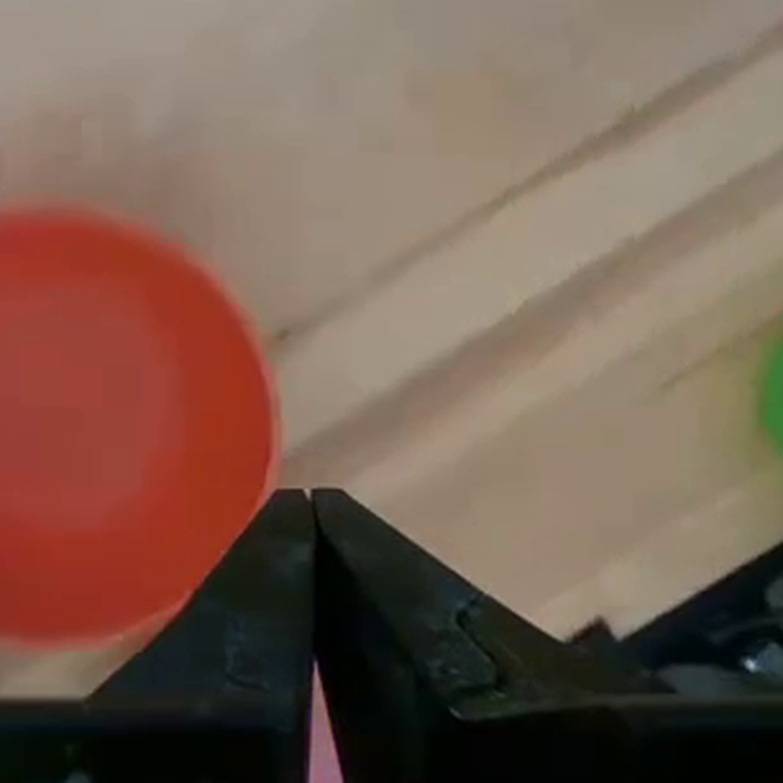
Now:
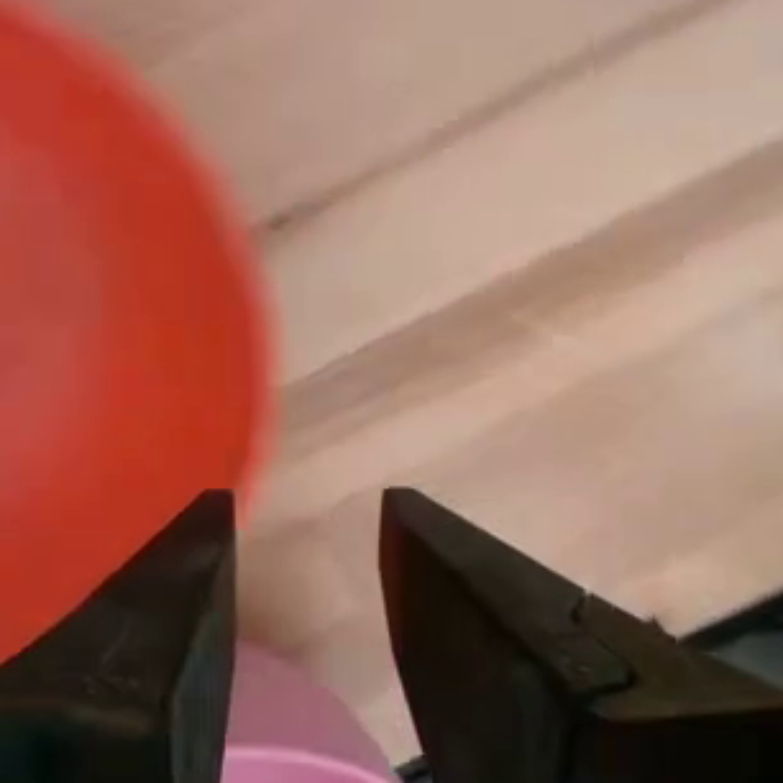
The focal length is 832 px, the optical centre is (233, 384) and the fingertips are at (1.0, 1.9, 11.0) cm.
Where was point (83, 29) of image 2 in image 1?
[158, 232]
